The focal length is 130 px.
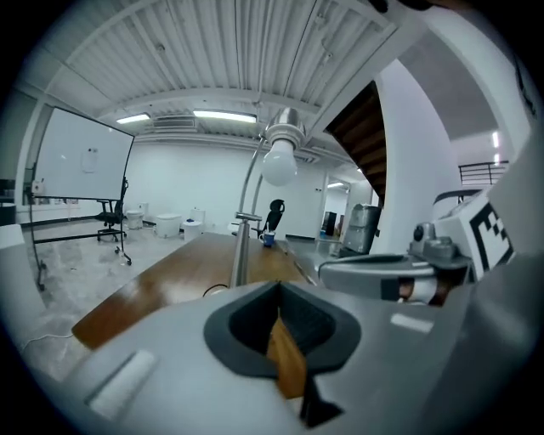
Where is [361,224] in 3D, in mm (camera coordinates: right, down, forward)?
(1416, 114, 1866)

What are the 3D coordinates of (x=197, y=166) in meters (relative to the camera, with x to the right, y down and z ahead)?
(-2.014, -1.327, 2.914)

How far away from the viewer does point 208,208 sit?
3038 millimetres

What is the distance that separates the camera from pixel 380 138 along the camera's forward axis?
1.439 m

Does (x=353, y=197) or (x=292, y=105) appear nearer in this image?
(x=292, y=105)

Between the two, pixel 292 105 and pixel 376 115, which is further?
pixel 292 105

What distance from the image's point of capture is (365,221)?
1800 millimetres

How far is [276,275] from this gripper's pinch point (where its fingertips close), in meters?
0.432

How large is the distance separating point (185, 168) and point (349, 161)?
423.7 centimetres

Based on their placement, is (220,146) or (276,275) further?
(220,146)

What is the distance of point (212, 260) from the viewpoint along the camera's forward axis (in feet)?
1.686

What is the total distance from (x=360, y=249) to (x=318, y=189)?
216.5 centimetres

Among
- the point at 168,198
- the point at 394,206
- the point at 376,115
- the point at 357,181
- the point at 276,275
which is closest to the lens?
the point at 276,275

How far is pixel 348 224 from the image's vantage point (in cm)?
216.4

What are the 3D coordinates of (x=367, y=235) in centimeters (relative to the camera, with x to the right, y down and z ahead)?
(144.2, 28.1, 173.9)

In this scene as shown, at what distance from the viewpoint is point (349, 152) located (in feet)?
6.840

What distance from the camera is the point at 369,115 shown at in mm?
1326

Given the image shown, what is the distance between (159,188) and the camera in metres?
2.730

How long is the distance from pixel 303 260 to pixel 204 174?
3.068 m

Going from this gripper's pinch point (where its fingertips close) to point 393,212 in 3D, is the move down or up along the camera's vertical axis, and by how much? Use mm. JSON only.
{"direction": "up", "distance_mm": 88}

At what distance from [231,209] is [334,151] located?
2968 mm

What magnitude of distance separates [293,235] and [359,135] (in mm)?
2728

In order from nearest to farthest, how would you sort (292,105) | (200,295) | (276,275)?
(200,295) → (276,275) → (292,105)

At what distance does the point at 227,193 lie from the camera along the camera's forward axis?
10.167 feet

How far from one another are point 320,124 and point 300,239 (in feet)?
8.847

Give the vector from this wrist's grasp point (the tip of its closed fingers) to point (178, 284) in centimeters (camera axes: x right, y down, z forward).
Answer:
(-29.8, 14.6, 19.5)

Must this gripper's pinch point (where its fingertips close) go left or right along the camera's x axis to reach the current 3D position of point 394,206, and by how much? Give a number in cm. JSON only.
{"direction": "right", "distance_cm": 82.8}
